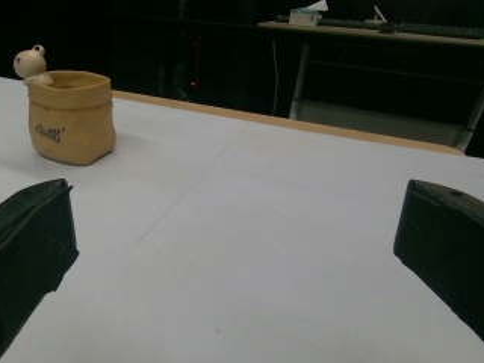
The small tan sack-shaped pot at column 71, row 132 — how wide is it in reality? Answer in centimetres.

7.7cm

